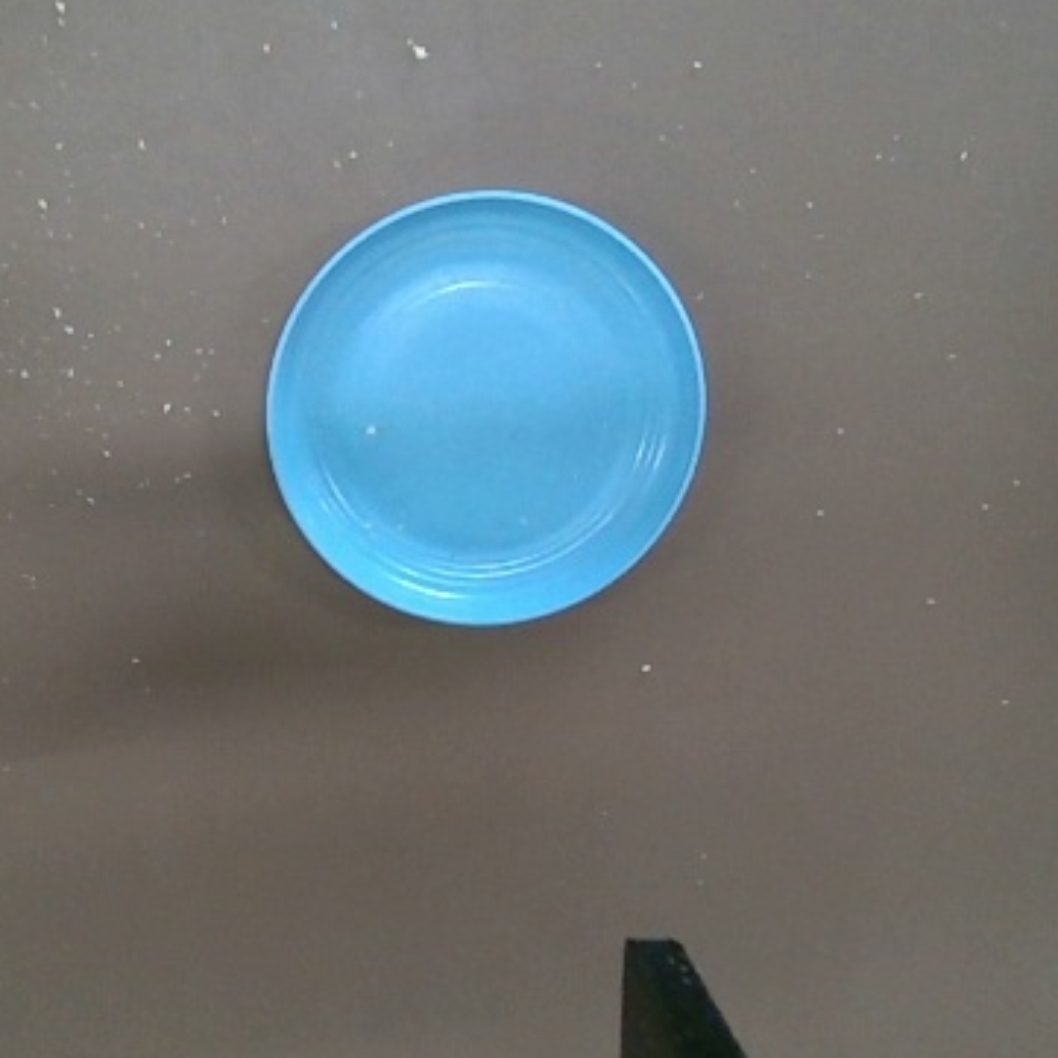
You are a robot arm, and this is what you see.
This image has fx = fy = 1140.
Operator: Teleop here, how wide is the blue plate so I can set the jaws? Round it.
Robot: around 0.20 m
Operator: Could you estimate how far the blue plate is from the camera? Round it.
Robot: around 0.53 m
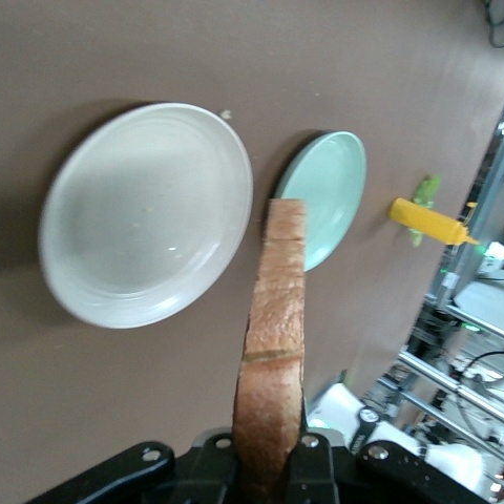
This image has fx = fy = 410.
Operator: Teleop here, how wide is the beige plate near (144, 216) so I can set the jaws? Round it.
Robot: around 0.19 m
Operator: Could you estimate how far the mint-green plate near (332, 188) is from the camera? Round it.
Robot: around 0.58 m
